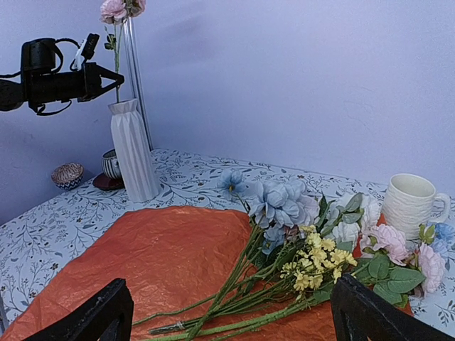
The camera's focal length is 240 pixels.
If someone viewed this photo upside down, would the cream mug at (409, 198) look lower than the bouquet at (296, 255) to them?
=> yes
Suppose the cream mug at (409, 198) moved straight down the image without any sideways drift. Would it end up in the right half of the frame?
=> yes
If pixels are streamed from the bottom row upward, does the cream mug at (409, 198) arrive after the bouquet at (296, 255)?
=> yes
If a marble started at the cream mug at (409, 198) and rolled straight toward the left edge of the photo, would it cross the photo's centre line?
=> yes
